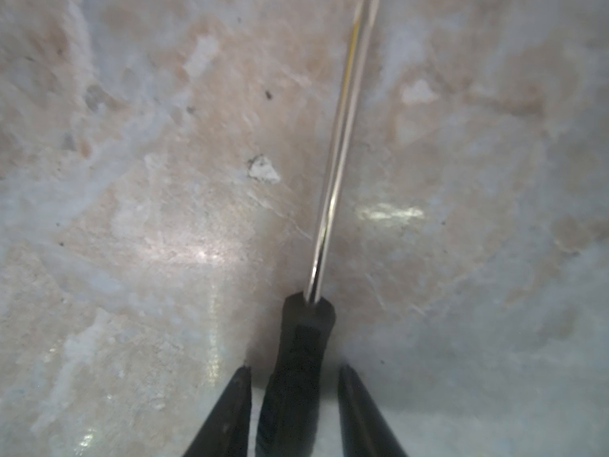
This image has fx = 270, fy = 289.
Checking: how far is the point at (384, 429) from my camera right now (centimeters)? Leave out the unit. 6.6
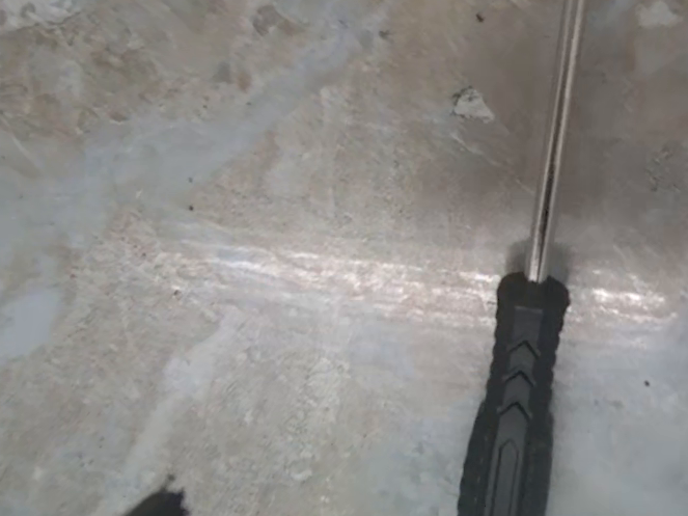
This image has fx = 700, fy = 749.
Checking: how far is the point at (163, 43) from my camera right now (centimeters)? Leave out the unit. 16.5
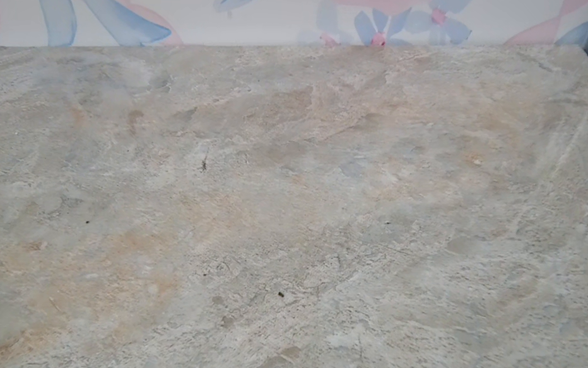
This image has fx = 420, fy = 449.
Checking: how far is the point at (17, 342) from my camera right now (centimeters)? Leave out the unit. 19.5
